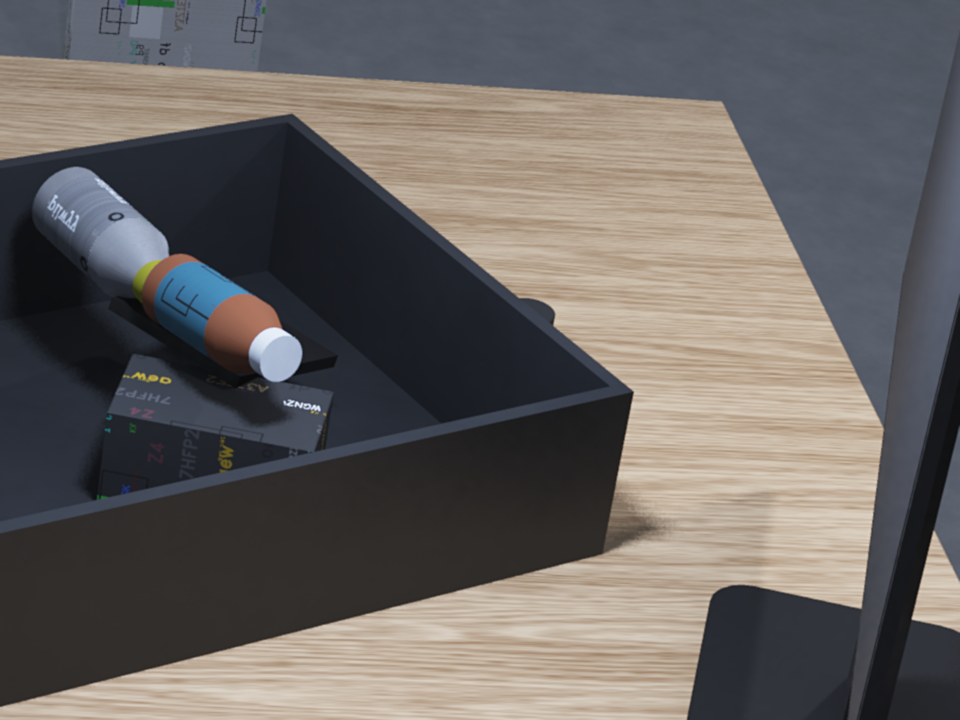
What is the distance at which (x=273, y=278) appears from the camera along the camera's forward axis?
2.534 meters

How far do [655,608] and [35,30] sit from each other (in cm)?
277.3

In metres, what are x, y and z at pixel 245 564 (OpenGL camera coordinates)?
(-0.137, -0.119, -2.105)

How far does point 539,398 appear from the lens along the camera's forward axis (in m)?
2.294

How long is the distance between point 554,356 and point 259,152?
12.69 inches

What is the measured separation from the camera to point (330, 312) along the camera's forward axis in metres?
2.483

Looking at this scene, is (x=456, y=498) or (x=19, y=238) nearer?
(x=456, y=498)

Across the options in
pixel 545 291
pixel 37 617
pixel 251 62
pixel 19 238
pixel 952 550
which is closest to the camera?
pixel 37 617

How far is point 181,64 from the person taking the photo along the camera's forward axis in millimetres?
4701

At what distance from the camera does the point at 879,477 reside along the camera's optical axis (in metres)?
2.100

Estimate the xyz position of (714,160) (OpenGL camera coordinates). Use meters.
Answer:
(0.183, 0.155, -2.815)

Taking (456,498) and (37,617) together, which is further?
(456,498)

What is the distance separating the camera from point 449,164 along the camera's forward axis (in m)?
2.739

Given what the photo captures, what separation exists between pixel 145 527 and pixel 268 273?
1.705 feet

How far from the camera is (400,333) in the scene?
2415 millimetres

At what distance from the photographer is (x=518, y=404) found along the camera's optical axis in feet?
7.594

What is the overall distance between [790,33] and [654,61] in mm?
263
